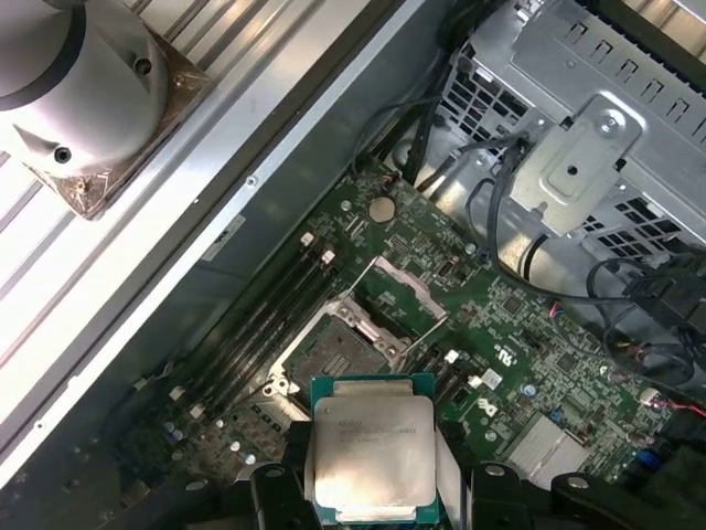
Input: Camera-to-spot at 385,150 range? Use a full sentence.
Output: The camera depth at the spot at 385,150 is 355 mm.
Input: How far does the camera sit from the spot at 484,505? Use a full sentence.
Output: The photo places the spot at 484,505 at a depth of 97 mm.
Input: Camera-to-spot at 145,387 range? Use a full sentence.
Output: Looking through the camera, the spot at 145,387 is about 296 mm away.
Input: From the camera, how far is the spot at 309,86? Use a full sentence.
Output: Looking through the camera, the spot at 309,86 is about 192 mm away.
